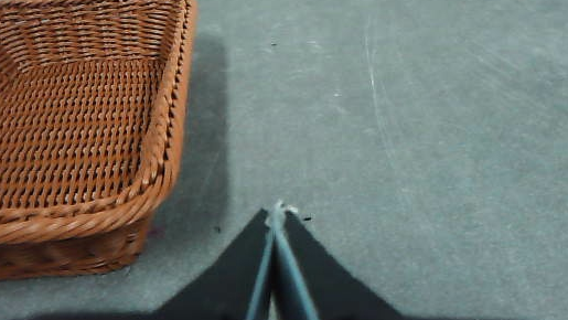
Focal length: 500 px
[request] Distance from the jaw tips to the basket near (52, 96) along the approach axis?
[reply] The basket near (52, 96): 26.3 cm.
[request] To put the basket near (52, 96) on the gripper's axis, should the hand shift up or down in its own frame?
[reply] Shift down.
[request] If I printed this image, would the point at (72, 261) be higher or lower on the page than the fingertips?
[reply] In the image, the point at (72, 261) appears lower than the fingertips.
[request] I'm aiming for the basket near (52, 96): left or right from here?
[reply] The basket near (52, 96)? left.
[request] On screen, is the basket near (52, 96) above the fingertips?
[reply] Yes.
